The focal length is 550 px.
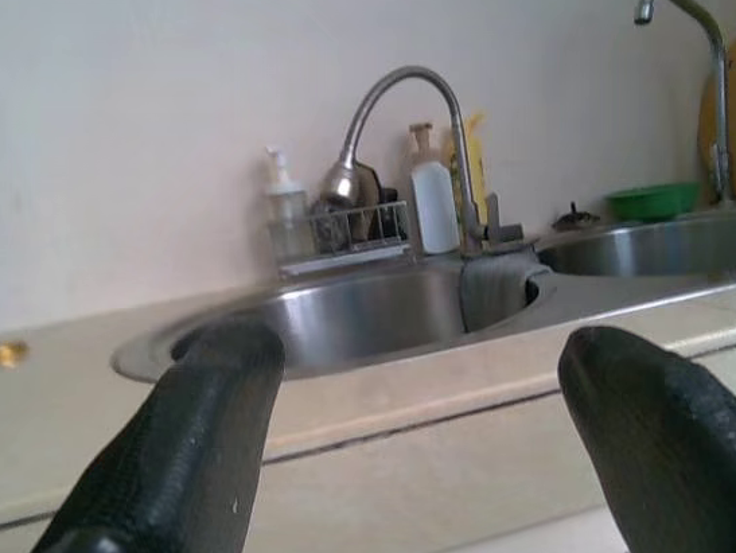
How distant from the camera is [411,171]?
0.836 metres

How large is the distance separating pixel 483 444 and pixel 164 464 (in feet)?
0.819

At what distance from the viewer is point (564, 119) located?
902 millimetres

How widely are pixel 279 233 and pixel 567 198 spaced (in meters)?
0.487

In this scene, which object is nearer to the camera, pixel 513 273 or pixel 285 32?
pixel 513 273

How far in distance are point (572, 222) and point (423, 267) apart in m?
0.280

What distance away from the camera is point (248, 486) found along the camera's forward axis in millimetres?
82

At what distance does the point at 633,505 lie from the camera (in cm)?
7.7

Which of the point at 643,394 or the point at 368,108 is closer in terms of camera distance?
the point at 643,394

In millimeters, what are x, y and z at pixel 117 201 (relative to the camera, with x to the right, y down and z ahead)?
(-368, -111, 819)

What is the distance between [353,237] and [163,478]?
0.758 m

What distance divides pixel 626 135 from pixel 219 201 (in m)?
0.685

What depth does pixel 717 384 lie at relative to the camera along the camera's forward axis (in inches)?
2.73

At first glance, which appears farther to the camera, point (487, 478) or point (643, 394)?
point (487, 478)

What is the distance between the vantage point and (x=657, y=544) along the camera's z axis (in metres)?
0.071

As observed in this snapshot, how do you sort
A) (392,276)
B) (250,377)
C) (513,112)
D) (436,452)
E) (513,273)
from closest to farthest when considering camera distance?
(250,377) < (436,452) < (513,273) < (392,276) < (513,112)

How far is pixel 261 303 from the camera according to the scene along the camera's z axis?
734mm

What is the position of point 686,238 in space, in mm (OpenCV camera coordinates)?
(475, -56, 796)

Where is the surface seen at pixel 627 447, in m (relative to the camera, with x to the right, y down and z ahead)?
(0.038, 0.025, 0.077)

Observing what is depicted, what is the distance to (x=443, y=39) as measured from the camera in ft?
2.815

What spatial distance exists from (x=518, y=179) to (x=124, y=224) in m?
0.622

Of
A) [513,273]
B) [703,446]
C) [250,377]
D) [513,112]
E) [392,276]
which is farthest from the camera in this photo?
[513,112]

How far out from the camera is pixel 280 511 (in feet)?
0.889
